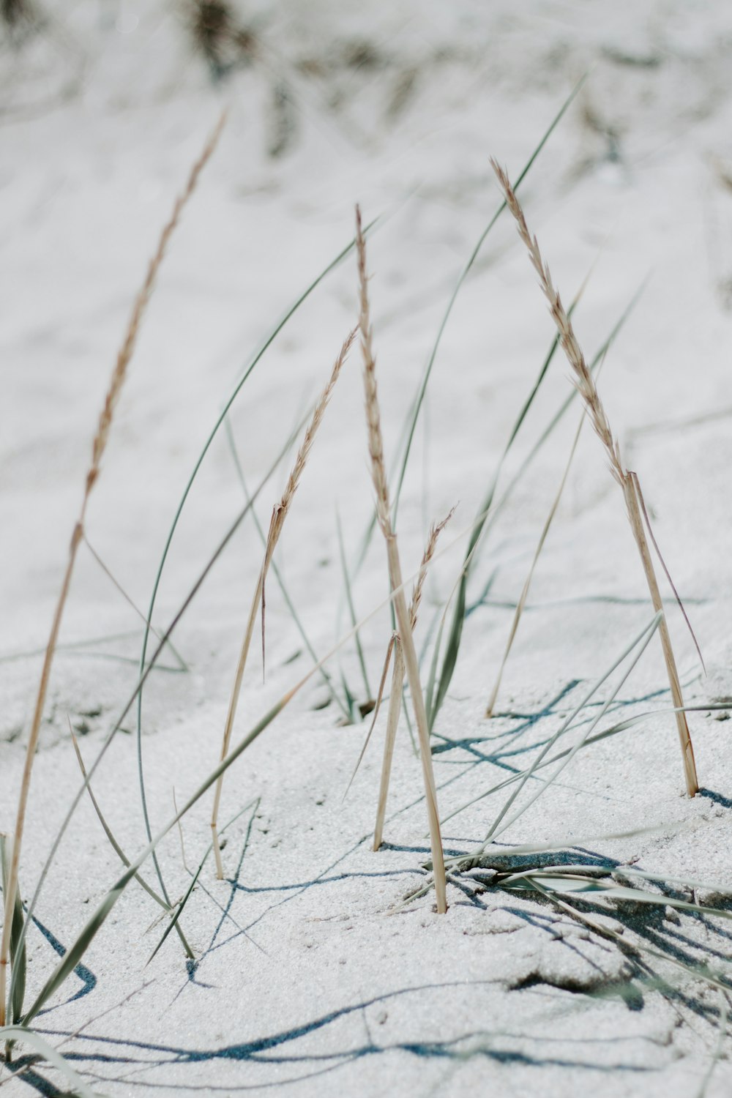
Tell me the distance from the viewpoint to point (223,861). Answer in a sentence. The depth at point (223,861) is 1.164 meters.
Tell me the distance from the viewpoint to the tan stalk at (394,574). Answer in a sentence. The depth at the tan stalk at (394,574) is 0.896 meters.
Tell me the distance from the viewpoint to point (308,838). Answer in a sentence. The depth at point (308,838) is 1.169 meters.
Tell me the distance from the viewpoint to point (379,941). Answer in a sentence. The depth at point (379,941) is 0.964 meters.
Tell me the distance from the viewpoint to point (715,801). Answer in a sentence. The depth at point (715,801) is 1.073 meters.
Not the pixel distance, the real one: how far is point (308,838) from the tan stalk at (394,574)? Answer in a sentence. The direct distance between point (308,838) and the tan stalk at (394,574) works out to 0.389 meters.
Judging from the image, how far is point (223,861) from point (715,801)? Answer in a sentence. The Euclidean distance from point (223,861) to point (715,801) measures 0.471 meters.
